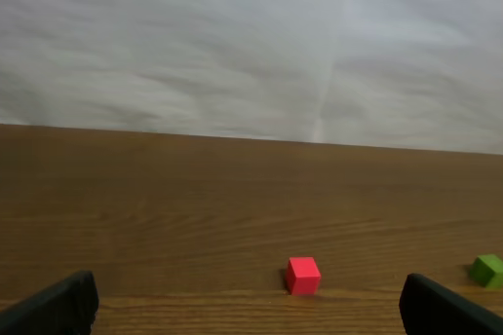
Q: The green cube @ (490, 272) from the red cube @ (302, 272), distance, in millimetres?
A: around 225 mm
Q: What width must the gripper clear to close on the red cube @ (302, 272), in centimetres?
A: around 3 cm
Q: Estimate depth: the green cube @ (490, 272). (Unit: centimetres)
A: around 35 cm
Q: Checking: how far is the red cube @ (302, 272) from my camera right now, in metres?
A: around 0.31 m
